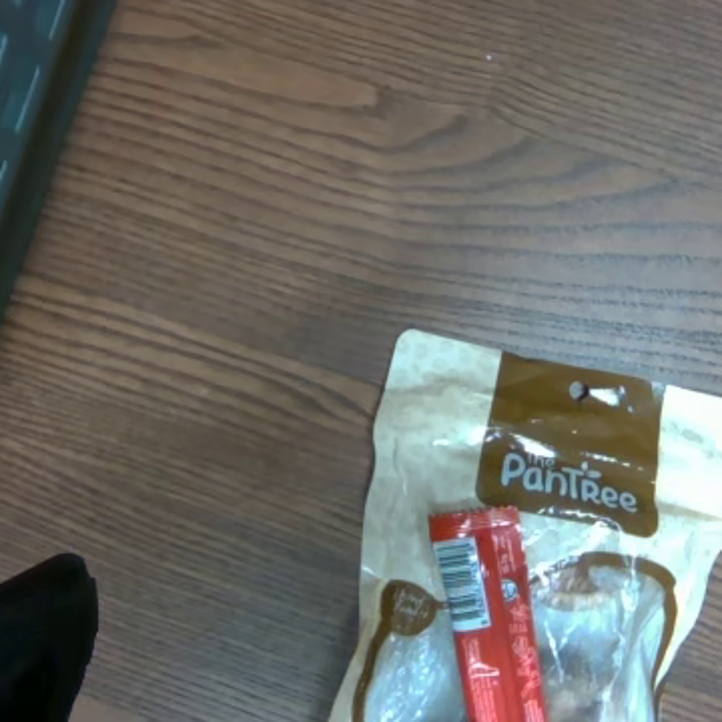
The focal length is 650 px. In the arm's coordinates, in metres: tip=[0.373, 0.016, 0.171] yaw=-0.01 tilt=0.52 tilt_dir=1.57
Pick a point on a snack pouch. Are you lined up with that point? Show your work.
Snack pouch: pixel (620, 458)
Where the gripper would land: (429, 476)
Offset right in the picture: about 0.075 m
Offset up in the picture: about 0.008 m
Picture right, in the arm's axes = (cos(yaw), sin(yaw)) = (cos(-0.01), sin(-0.01)) = (1.000, -0.010)
Picture up, in the arm's axes = (-sin(yaw), cos(yaw)) = (0.010, 1.000)
Move = offset right * picture right + offset up * picture up = 0.075 * (1.000, -0.010) + 0.008 * (0.010, 1.000) = (0.075, 0.007) m
Target = tip + move = (0.373, 0.016) + (0.075, 0.007) = (0.448, 0.023) m
Distance to move = sqrt(0.075^2 + 0.007^2) = 0.075 m
Lined up (within 0.02 m)? 0.075 >= 0.02, so no
